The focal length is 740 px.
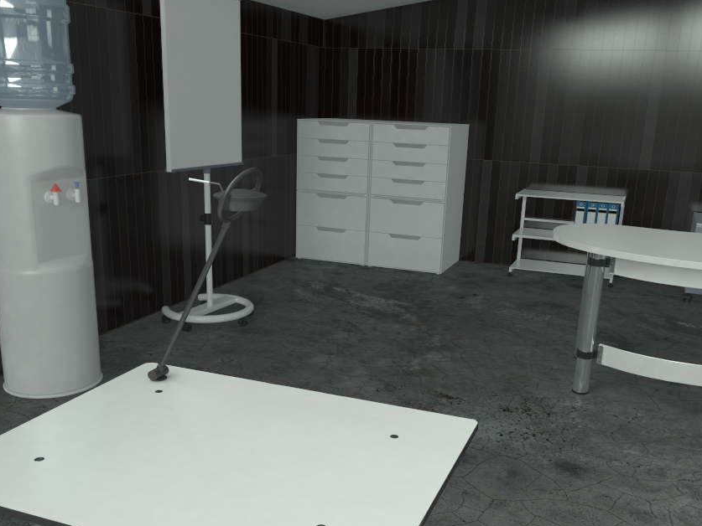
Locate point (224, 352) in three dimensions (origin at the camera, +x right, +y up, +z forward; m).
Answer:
(-0.68, -0.48, 4.01)

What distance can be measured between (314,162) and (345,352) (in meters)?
2.47

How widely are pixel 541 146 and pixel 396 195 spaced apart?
4.11 ft

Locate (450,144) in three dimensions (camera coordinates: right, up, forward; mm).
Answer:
(765, 908, 5702)

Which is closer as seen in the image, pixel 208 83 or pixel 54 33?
pixel 54 33

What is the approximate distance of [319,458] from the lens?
148 cm

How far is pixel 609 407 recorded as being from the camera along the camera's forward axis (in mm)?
3400

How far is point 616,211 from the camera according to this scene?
18.3 feet

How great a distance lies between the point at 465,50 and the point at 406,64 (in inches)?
20.4

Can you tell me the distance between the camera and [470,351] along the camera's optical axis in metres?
4.12

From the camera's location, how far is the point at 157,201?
15.0 ft

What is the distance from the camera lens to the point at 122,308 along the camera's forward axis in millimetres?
4383

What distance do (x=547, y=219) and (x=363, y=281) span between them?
1642mm

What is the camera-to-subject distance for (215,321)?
4.31 meters

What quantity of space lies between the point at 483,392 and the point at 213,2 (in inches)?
102

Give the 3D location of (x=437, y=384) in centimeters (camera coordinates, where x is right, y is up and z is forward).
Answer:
(43, -60, 364)

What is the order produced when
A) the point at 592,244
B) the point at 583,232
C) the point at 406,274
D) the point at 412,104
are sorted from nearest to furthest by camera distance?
the point at 592,244 → the point at 583,232 → the point at 406,274 → the point at 412,104

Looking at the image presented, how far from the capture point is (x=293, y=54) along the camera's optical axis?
6.02m

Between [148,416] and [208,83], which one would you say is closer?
[148,416]

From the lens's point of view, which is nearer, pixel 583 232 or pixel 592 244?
pixel 592 244

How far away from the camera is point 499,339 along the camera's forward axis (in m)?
4.34

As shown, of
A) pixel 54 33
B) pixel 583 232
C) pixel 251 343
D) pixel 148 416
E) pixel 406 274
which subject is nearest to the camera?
pixel 148 416

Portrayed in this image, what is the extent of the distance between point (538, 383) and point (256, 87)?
3112 mm
